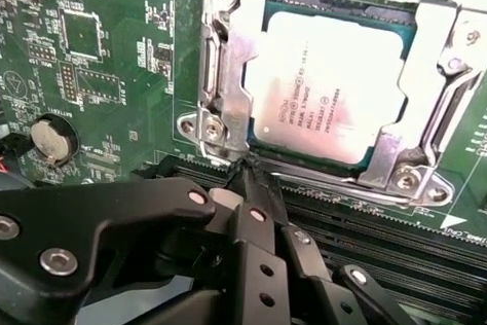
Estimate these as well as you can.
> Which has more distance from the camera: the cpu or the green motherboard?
The green motherboard.
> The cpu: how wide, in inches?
About 1.9 in.
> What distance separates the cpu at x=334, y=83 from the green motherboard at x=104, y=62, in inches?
About 3.5 in.
